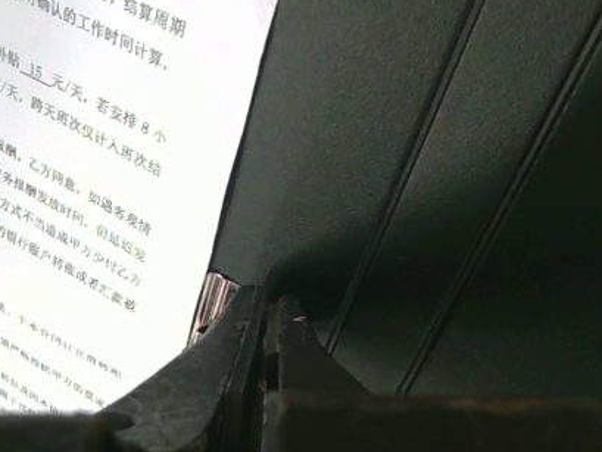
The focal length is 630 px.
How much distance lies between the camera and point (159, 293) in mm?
172

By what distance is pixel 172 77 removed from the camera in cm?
14.3

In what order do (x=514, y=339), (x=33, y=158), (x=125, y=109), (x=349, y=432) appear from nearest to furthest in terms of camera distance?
1. (x=349, y=432)
2. (x=514, y=339)
3. (x=125, y=109)
4. (x=33, y=158)

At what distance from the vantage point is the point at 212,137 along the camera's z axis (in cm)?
14.4

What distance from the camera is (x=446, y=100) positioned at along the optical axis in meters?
0.117

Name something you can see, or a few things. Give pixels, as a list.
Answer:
- clip (215,299)

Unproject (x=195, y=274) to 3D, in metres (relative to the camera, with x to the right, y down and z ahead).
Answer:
(-0.027, 0.013, 0.163)

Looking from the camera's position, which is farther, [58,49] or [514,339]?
[58,49]

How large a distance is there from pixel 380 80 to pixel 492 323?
5.4 centimetres

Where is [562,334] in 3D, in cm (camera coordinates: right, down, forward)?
(5.1, 2.1, 12.4)

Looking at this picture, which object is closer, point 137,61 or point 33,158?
point 137,61

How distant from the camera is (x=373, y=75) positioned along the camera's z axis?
0.122 metres

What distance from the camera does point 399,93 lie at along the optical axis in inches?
4.74

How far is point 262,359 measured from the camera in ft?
0.346

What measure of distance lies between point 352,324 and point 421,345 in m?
0.016

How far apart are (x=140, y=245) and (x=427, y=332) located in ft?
0.259

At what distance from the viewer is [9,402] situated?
227 millimetres

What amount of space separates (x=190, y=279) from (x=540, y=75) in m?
0.098
